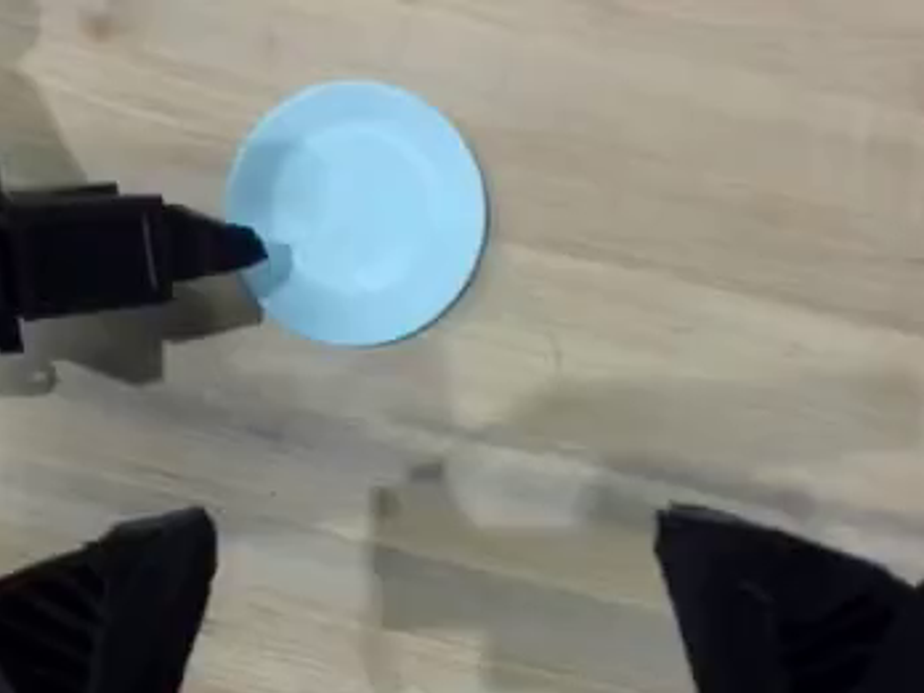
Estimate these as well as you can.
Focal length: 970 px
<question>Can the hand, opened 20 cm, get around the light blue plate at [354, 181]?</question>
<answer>Yes</answer>
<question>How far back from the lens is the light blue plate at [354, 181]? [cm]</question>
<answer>42.6</answer>
